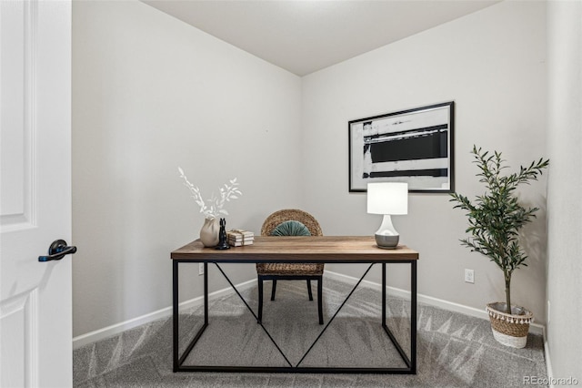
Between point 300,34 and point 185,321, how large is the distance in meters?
2.84

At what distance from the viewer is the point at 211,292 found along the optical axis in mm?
2781

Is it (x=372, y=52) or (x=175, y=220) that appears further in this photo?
(x=372, y=52)

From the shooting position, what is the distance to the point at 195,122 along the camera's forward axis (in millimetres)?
2635

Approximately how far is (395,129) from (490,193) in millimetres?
1053

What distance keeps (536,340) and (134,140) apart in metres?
3.36

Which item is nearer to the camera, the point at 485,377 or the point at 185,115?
the point at 485,377

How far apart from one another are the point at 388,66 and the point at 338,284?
246cm

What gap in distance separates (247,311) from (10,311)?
192cm

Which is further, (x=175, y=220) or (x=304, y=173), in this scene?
(x=304, y=173)

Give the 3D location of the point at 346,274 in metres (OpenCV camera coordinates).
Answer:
(0.66, 0.96, 3.32)

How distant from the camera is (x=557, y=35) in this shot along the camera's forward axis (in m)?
1.55

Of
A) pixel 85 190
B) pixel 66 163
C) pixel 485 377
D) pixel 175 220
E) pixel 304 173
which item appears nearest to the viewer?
pixel 66 163

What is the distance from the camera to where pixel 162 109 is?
2.38 meters

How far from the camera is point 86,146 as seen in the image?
1.96 m

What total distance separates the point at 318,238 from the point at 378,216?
116 cm

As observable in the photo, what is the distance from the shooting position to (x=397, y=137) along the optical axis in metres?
2.86

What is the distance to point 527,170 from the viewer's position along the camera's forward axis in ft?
6.86

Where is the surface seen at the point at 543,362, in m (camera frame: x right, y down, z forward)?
(1.60, 1.06, 1.76)

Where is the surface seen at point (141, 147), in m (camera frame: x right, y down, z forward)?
(-1.21, -0.38, 2.25)

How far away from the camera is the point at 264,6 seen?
91.7 inches

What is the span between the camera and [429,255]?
2680mm

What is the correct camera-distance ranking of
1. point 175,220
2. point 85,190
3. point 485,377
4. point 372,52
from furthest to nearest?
point 372,52
point 175,220
point 85,190
point 485,377
